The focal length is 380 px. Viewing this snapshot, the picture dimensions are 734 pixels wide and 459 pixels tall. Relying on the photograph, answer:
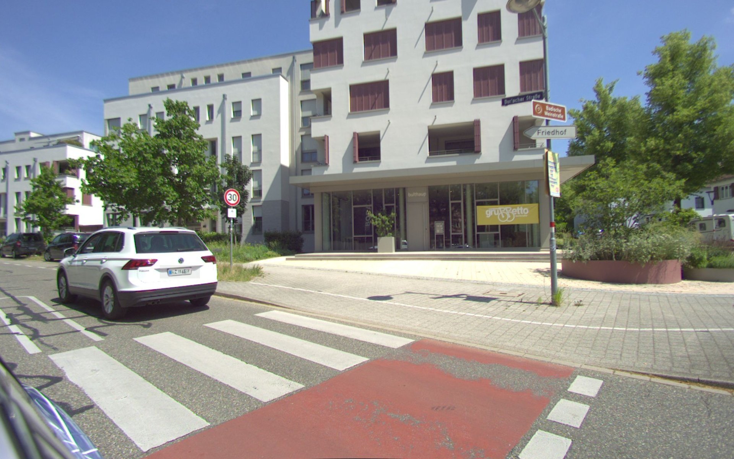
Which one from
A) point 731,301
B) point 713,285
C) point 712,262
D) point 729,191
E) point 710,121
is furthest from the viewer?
point 729,191

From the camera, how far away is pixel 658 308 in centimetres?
678

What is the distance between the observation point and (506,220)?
19.7 m

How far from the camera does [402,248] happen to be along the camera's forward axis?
69.6ft

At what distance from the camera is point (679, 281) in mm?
10157

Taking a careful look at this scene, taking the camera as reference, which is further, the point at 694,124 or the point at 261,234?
the point at 261,234

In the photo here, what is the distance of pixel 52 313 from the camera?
7304mm

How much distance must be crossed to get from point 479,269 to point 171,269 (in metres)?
10.8

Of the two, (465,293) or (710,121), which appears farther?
(710,121)

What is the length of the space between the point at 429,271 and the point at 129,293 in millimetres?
9963

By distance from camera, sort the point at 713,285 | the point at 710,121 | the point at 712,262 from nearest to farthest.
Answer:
the point at 713,285, the point at 712,262, the point at 710,121

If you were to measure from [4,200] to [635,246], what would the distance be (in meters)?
59.2

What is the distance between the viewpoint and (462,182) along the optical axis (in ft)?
66.4

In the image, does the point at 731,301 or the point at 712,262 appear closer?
the point at 731,301

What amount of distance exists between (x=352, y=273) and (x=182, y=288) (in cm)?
801

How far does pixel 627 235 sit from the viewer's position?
1077cm

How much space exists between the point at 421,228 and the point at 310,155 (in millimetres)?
14250

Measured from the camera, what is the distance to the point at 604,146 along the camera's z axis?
3034cm

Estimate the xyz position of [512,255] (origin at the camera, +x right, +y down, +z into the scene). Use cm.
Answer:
(658, 114, 1664)

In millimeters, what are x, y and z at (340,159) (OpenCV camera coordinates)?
(-1220, -3907, 22245)

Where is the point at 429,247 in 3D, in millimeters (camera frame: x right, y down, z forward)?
(3697, 1017, 20760)

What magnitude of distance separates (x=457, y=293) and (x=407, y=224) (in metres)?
12.3

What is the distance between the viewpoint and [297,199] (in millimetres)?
31434
